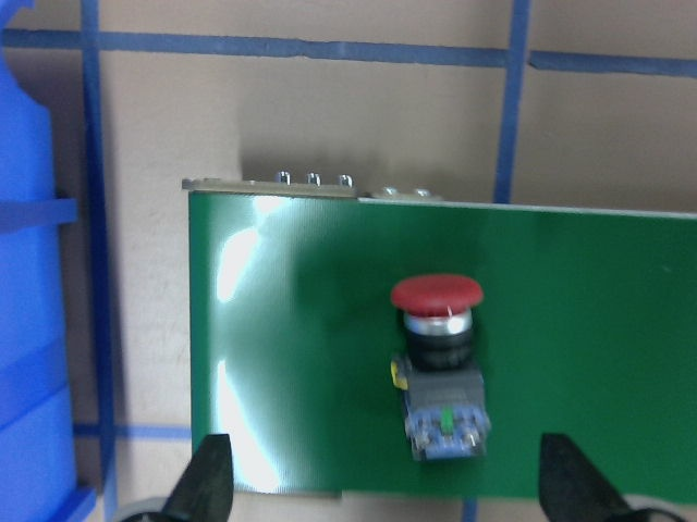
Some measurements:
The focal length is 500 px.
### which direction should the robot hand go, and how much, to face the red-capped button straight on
right: 2.5 centimetres, up: 3.5 centimetres

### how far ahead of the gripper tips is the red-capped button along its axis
7.7 centimetres

